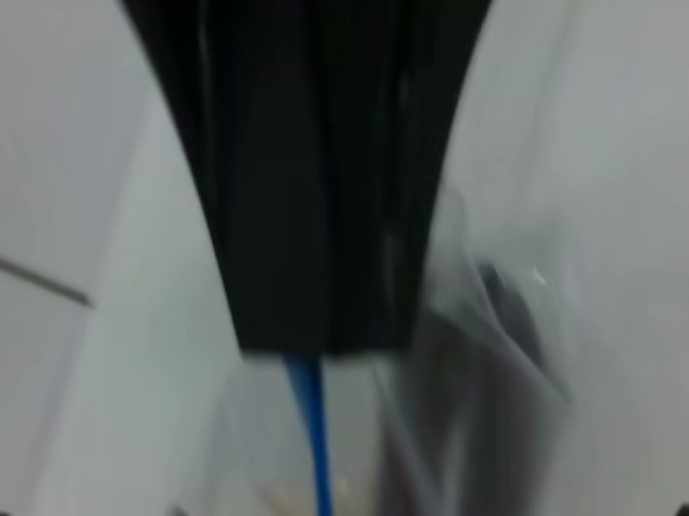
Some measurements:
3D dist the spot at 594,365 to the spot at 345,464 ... 3.9 inches.
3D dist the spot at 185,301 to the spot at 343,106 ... 14.1 inches.
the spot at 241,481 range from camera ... 15.7 inches.
